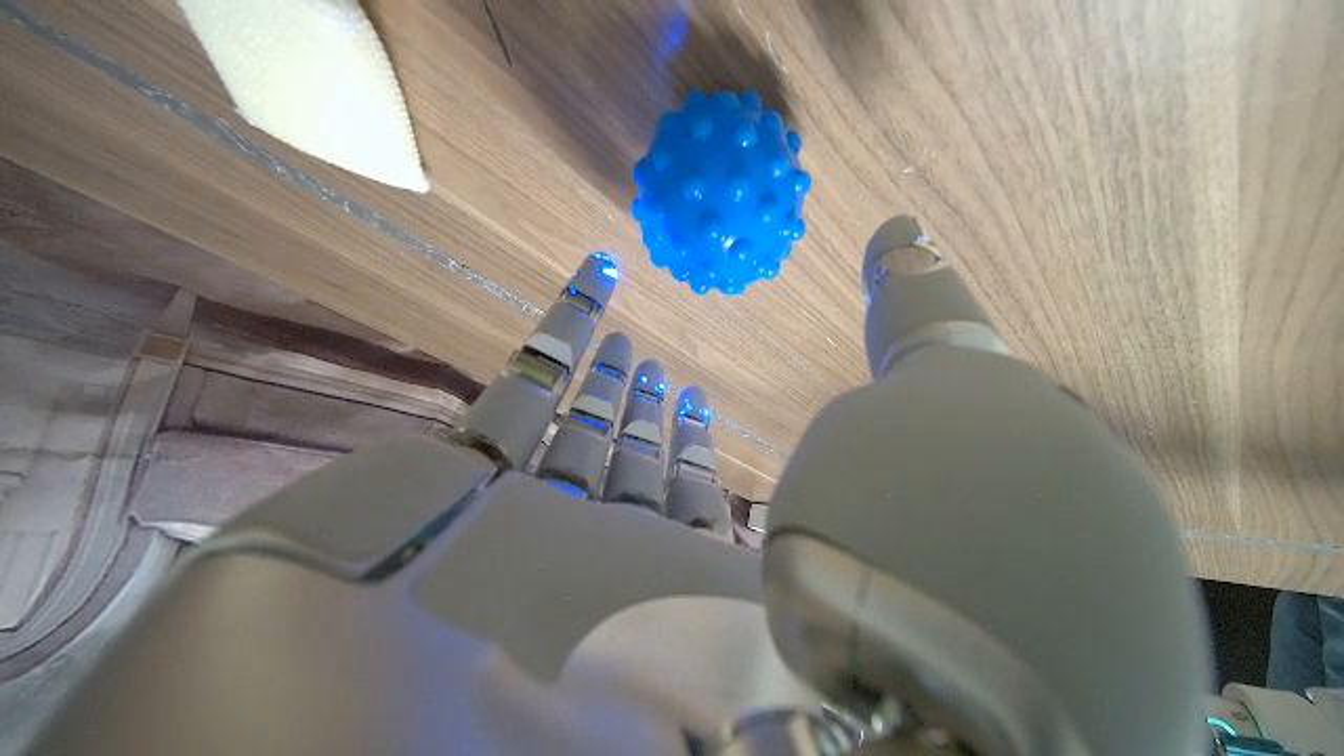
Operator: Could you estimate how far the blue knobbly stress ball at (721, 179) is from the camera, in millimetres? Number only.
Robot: 136
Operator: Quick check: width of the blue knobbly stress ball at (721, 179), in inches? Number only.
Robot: 2.0
